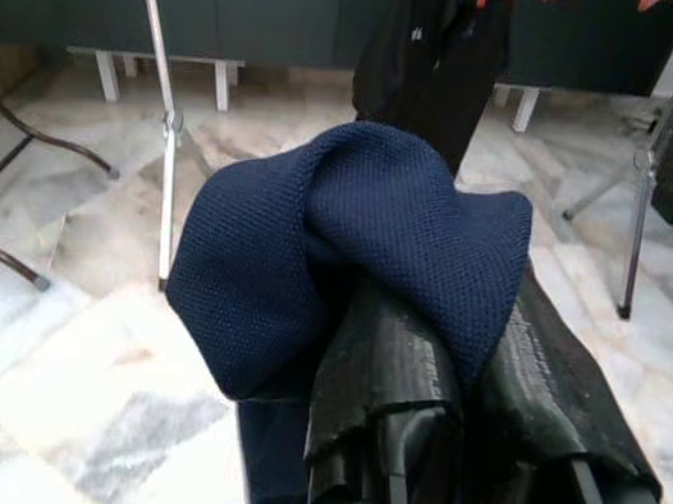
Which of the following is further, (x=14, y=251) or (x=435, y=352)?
(x=14, y=251)

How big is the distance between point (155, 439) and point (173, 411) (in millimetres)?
56

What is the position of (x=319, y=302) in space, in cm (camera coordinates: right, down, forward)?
(-0.3, 0.8, 8.0)

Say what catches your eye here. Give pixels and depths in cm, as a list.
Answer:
- dark blue cloth (348,248): 7.3 cm

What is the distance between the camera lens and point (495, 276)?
6.3 centimetres

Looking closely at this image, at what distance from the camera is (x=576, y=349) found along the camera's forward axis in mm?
63

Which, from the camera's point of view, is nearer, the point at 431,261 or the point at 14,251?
the point at 431,261

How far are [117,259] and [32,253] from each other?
0.18 metres

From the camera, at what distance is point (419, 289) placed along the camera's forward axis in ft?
0.21

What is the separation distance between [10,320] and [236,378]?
111.3cm

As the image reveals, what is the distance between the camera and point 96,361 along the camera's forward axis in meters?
0.96

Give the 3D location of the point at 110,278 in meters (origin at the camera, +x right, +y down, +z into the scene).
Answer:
(-0.489, 0.057, 1.125)

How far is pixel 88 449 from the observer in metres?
0.83

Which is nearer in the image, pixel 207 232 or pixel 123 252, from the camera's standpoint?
pixel 207 232

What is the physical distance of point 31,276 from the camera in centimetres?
105.1

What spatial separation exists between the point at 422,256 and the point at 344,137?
2.8 cm

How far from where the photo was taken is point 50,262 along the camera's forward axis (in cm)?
114.1

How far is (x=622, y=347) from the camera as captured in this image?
110.9cm
